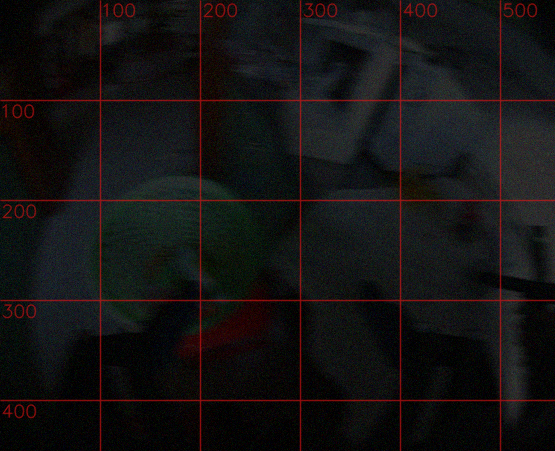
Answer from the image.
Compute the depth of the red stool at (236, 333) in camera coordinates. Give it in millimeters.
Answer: 443
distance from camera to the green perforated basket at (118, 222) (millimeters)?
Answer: 286
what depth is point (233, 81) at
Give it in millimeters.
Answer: 697
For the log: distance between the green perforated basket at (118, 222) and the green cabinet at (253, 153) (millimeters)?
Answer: 409
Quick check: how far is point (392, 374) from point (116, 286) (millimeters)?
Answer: 396
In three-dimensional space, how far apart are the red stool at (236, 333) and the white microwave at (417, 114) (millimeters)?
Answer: 582
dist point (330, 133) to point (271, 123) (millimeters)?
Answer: 168
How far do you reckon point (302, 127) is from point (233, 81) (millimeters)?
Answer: 598
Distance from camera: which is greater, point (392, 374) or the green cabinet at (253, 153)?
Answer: green cabinet at (253, 153)
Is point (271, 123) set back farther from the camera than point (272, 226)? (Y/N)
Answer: N
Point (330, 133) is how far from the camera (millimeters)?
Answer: 325
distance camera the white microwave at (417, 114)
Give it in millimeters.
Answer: 281
